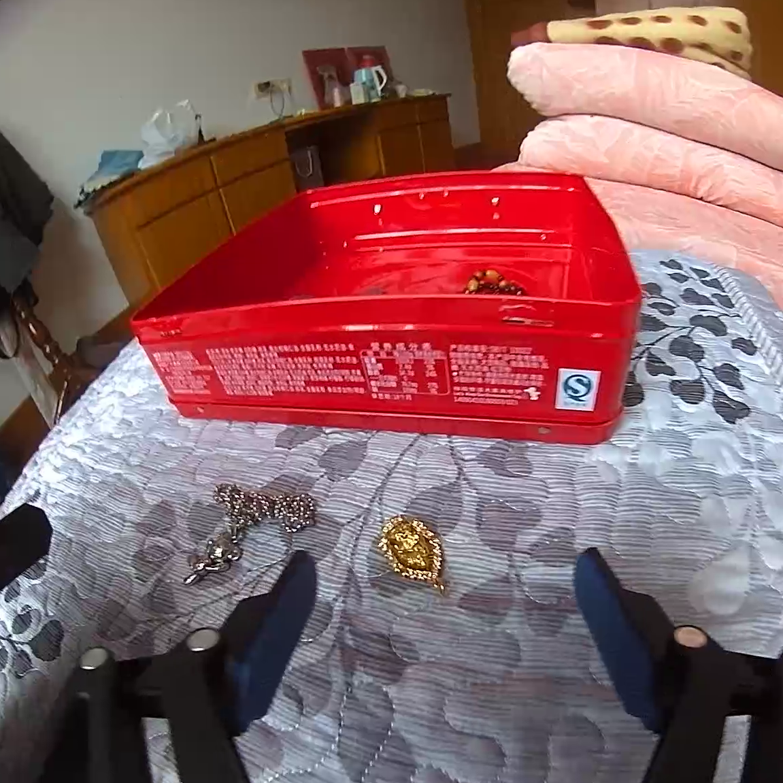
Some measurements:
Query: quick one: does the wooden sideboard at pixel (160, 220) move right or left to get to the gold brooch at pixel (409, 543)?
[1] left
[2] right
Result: [2]
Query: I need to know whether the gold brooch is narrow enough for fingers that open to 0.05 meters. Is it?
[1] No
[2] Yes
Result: [2]
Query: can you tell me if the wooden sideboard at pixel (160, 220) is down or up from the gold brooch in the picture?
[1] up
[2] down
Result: [1]
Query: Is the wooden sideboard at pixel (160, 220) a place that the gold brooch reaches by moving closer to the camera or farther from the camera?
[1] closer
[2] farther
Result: [2]
